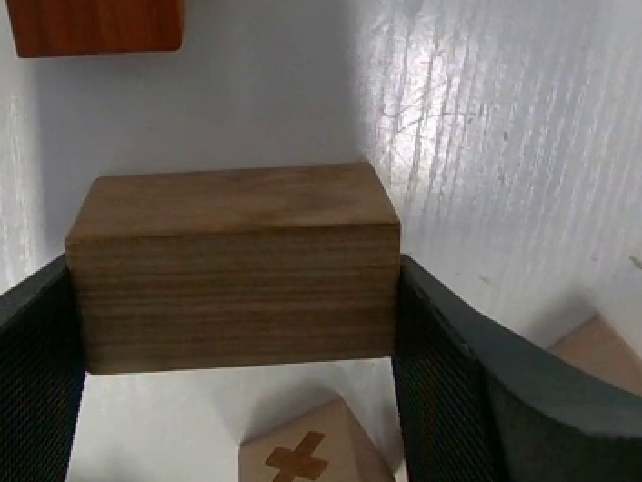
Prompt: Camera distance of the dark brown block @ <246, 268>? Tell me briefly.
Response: Roughly 5.1 inches.

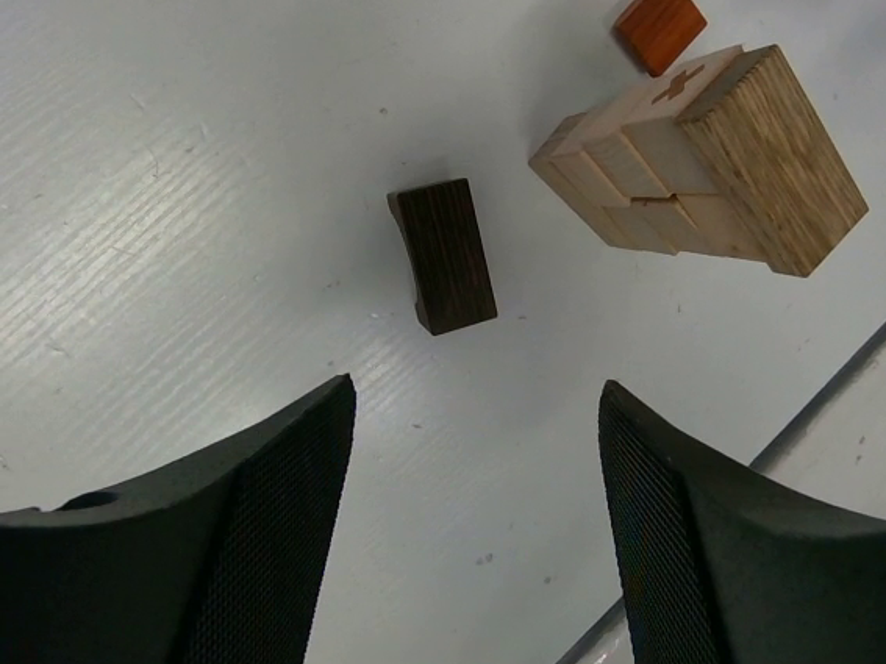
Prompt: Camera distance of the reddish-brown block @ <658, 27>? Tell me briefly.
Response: Roughly 10.7 inches.

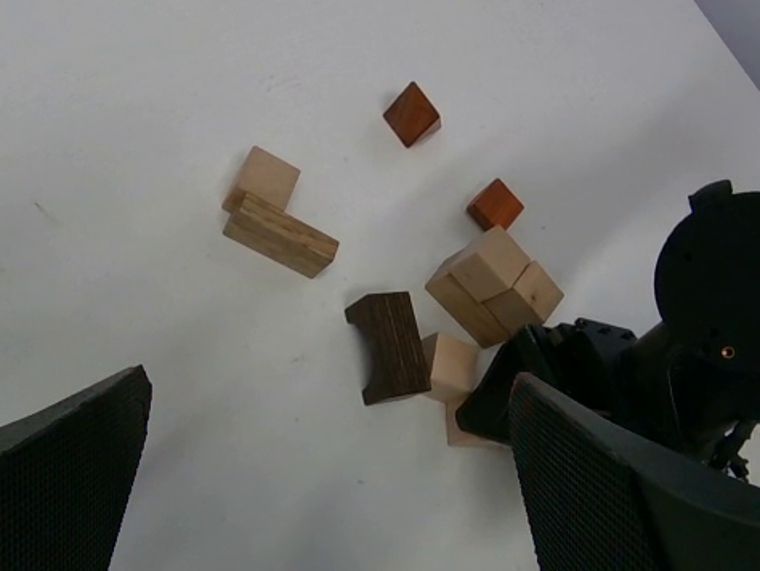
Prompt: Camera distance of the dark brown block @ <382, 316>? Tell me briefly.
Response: Roughly 14.0 inches.

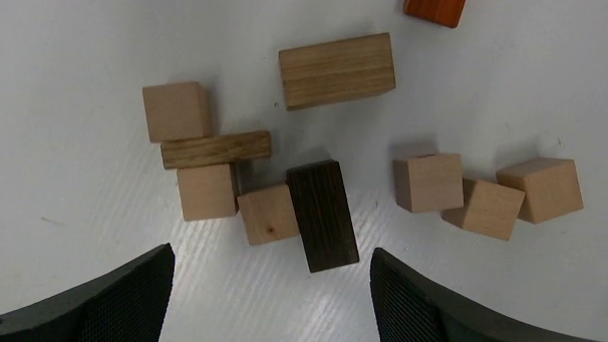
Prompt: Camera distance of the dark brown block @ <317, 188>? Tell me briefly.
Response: Roughly 8.6 inches.

